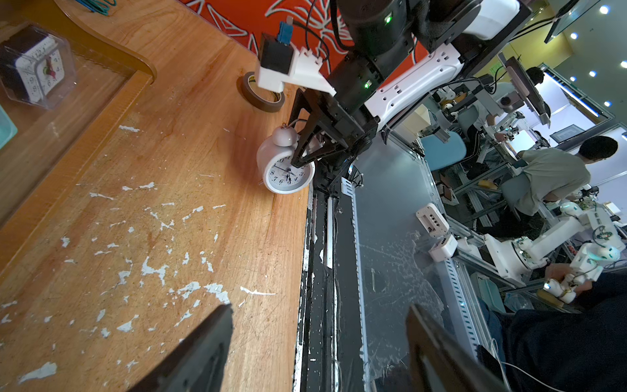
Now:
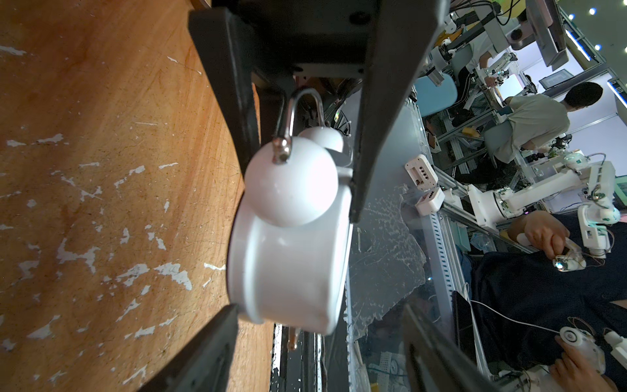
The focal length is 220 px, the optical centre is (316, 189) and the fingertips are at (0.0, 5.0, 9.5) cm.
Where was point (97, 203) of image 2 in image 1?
[170, 232]
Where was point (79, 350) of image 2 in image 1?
[148, 345]
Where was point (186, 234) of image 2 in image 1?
[228, 261]
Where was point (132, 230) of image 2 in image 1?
[191, 254]
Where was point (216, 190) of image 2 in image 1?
[252, 227]
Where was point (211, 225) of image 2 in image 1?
[247, 255]
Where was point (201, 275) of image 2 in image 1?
[237, 296]
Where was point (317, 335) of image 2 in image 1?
[334, 368]
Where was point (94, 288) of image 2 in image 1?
[162, 297]
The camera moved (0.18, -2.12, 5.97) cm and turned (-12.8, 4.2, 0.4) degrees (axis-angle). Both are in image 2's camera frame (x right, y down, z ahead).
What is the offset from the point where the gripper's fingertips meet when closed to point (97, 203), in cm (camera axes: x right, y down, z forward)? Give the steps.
Match in image 1: (170, 232)
Lens distortion: small
Corrected for the turn = (170, 232) rotated by (12.8, -4.2, -0.4) degrees = (149, 184)
Disparity in x = 149 - 97 = 52 px
Pixels from centre = 149 - 316 = -167 px
Depth = (focal length × move right - pixels from centre × move ahead) / disparity = (220 × 0.18 - (-167) × 5.97) / 52 = (39.6 - (-996.99)) / 52 = 1036.59 / 52 = 19.9 cm
Right of the camera = (x - centre x) × depth / focal length = (97 - 316) × 19.9 / 220 = -19.8 cm
Down from the camera = (y - centre y) × depth / focal length = (203 - 189) × 19.9 / 220 = 1.3 cm
Offset = (right, down, depth) - fingertips = (-19.8, 1.3, 19.9) - (0.0, 5.0, 9.5) = (-19.8, -3.7, 10.4) cm
If I closed now, would that point be between the fingertips? no
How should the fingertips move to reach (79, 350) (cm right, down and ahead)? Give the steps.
Match in image 1: (148, 345)
Lens distortion: small
Corrected for the turn = (148, 345) rotated by (12.8, -4.2, -0.4) degrees = (145, 288)
Disparity in x = 145 - 79 = 66 px
Pixels from centre = 145 - 316 = -171 px
Depth = (focal length × move right - pixels from centre × move ahead) / disparity = (220 × 0.18 - (-171) × 5.97) / 66 = (39.6 - (-1020.87)) / 66 = 1060.47 / 66 = 16.1 cm
Right of the camera ≈ -17.4 cm
Down from the camera ≈ 11.0 cm
Offset = (right, down, depth) - fingertips = (-17.4, 11.0, 16.1) - (0.0, 5.0, 9.5) = (-17.4, 6.0, 6.6) cm
If I closed now, would that point be between the fingertips? no
